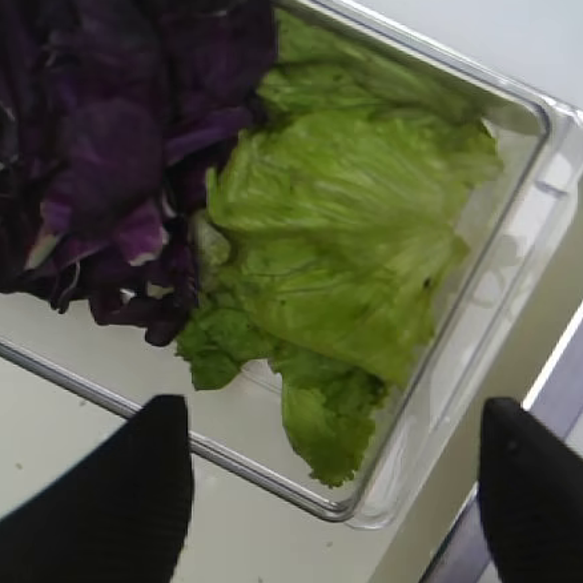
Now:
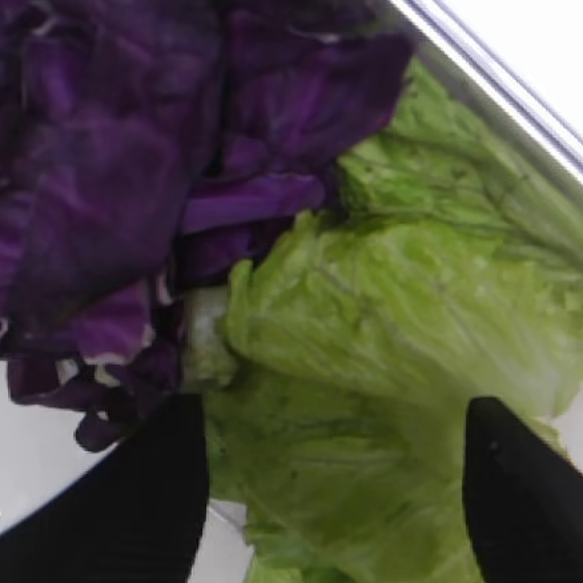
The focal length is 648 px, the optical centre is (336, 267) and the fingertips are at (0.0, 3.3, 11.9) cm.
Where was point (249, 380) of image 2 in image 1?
[240, 253]
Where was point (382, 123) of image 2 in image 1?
[273, 57]
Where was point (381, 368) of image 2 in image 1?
[314, 210]
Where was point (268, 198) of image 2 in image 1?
[216, 128]
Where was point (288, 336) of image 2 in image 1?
[250, 208]
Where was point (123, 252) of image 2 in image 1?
[131, 182]
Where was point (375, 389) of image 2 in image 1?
[314, 224]
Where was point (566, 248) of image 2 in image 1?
[415, 100]
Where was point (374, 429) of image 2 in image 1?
[331, 262]
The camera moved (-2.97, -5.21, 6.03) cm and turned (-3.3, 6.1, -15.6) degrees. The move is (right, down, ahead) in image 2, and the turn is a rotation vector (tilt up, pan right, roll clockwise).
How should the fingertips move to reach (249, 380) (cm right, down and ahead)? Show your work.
Match in image 1: (240, 253)
Lens distortion: small
With the camera's turn undone = (240, 253) rotated by (3.3, -6.1, 15.6) degrees = (181, 180)
Disparity in y = 180 - 380 = -200 px
Pixels from centre = 180 - 267 = -87 px
Depth = (focal length * move down - pixels from centre * move ahead) / disparity = (648 * (-5.21) - (-87) * 6.03) / (-200) = (-3376.08 - (-524.61)) / (-200) = -2851.47 / (-200) = 14.3 cm
Right of the camera = (x - centre x) * depth / focal length = (249 - 336) * 14.3 / 648 = -1.9 cm
Down from the camera = (y - centre y) * depth / focal length = (380 - 267) * 14.3 / 648 = 2.5 cm
From the fingertips = (right, down, depth) - fingertips = (-1.9, 2.5, 14.3) - (0.0, 3.3, 11.9) = (-1.9, -0.8, 2.4) cm
Between the fingers? no
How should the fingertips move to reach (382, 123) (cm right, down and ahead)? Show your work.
Match in image 1: (273, 57)
Lens distortion: small
With the camera's turn undone = (273, 57) rotated by (3.3, -6.1, 15.6) degrees = (268, -6)
Disparity in y = -6 - 123 = -129 px
Pixels from centre = -6 - 267 = -273 px
Depth = (focal length * move down - pixels from centre * move ahead) / disparity = (648 * (-5.21) - (-273) * 6.03) / (-129) = (-3376.08 - (-1646.19)) / (-129) = -1729.89 / (-129) = 13.4 cm
Right of the camera = (x - centre x) * depth / focal length = (382 - 336) * 13.4 / 648 = 1.0 cm
Down from the camera = (y - centre y) * depth / focal length = (123 - 267) * 13.4 / 648 = -3.0 cm
From the fingertips = (right, down, depth) - fingertips = (1.0, -3.0, 13.4) - (0.0, 3.3, 11.9) = (1.0, -6.3, 1.5) cm
Between the fingers? no
